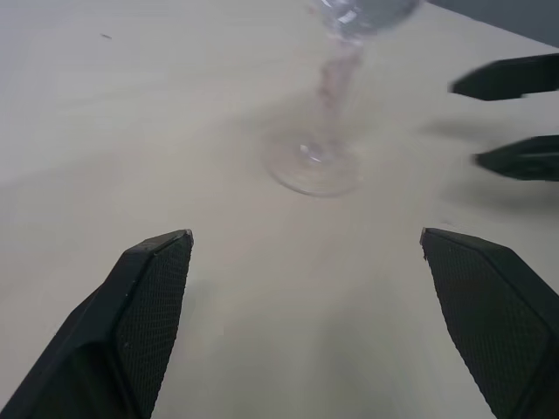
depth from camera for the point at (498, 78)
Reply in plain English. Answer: The point at (498, 78) sits about 23.0 cm away.
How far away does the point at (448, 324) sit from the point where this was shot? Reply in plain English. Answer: The depth is 8.7 cm.
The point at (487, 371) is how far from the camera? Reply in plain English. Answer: It's about 7.1 cm away.
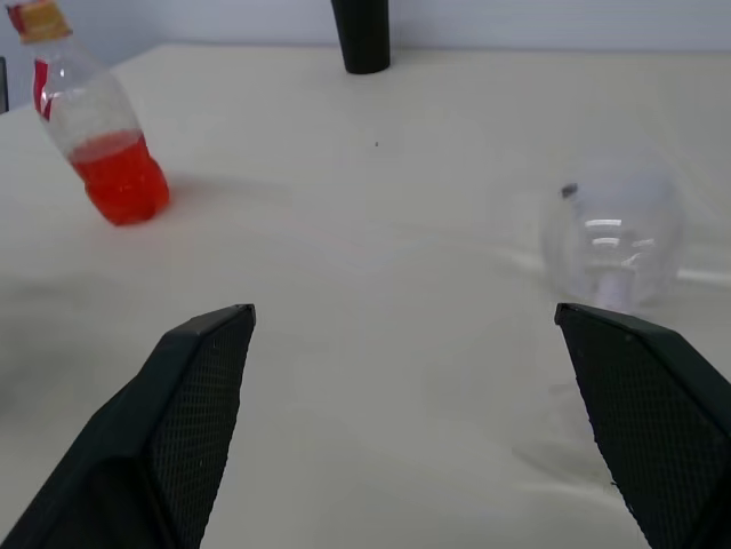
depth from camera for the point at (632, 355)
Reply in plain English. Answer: The point at (632, 355) sits about 7.6 cm away.
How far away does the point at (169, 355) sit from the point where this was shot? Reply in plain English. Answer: The depth is 7.1 cm.
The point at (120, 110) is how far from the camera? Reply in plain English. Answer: It's about 33.8 cm away.
